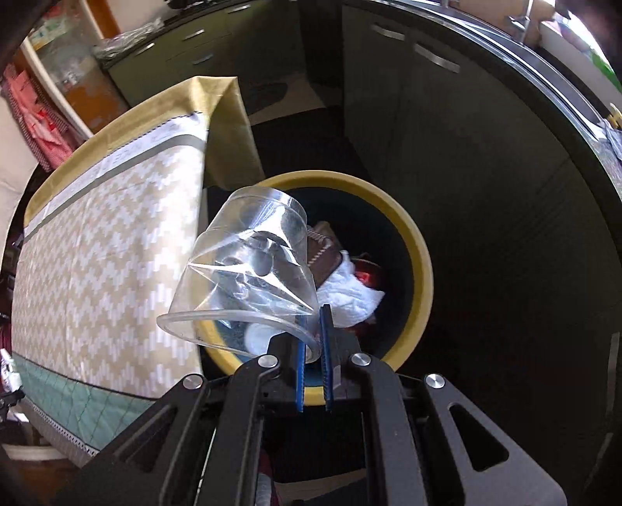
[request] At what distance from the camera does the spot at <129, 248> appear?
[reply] approximately 19.5 cm
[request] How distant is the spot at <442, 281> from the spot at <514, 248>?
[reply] approximately 32.5 cm
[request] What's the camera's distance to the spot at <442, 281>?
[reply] approximately 61.5 cm
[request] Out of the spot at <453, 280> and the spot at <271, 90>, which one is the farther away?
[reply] the spot at <271, 90>
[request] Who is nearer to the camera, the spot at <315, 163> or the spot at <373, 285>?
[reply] the spot at <373, 285>
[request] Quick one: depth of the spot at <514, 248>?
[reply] approximately 30.3 cm
